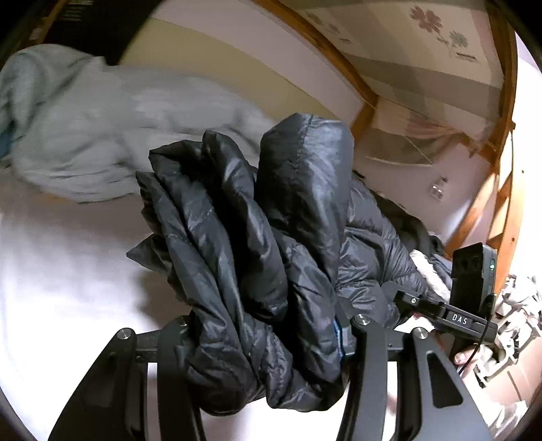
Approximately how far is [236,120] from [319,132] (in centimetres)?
56.1

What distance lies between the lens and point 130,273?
0.234 metres

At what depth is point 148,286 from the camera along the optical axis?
0.234 meters

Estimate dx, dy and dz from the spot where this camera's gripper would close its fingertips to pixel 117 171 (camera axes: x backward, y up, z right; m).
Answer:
(-0.199, 0.148, -0.311)

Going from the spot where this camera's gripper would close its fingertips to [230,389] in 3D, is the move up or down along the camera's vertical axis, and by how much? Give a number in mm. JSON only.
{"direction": "down", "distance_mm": 30}

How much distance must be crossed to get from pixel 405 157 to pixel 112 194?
4.437 ft

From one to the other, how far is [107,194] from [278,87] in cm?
97.0

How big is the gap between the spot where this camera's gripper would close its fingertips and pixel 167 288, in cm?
18.5

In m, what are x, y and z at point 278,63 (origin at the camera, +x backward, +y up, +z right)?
(-0.824, 0.829, 0.043)

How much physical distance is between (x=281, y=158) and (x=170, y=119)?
46.9cm

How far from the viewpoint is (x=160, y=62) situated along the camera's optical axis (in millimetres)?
583

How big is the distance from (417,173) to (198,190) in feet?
4.358

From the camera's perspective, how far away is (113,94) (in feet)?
1.041

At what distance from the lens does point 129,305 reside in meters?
0.193

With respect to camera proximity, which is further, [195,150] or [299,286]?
[195,150]

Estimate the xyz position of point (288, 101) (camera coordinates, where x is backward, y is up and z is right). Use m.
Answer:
(-0.992, 0.685, 0.100)

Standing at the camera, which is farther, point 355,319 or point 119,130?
point 119,130

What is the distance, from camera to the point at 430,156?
0.870 m

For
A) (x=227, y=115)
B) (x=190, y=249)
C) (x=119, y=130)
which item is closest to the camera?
(x=190, y=249)

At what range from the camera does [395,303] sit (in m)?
0.156

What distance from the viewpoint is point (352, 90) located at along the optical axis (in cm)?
110.9

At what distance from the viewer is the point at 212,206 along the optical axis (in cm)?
9.6

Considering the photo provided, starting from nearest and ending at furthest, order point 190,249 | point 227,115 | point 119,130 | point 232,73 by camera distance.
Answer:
point 190,249, point 119,130, point 227,115, point 232,73

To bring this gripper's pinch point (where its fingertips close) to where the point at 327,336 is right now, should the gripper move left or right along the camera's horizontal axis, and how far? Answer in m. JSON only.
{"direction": "right", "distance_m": 0.023}

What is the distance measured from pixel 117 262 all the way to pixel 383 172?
55.34 inches

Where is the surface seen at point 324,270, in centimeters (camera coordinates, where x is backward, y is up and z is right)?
(-8.7, -1.9, 2.4)

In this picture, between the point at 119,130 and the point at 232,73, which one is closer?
the point at 119,130
